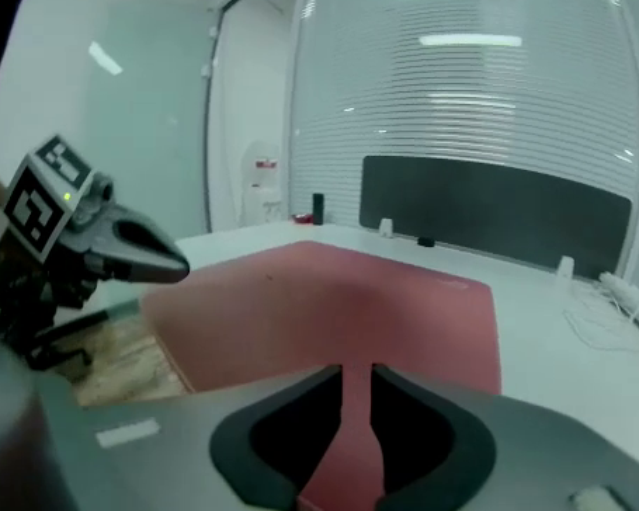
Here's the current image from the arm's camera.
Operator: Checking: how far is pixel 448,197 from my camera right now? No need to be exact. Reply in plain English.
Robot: I'd estimate 20 inches.
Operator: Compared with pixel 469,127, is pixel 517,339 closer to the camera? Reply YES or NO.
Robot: YES
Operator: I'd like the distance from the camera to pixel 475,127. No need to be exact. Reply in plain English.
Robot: That's 17 inches.
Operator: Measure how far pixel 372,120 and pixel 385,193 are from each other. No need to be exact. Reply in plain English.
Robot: 10 inches
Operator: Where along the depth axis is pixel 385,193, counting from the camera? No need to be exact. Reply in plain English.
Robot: It's about 24 inches away.
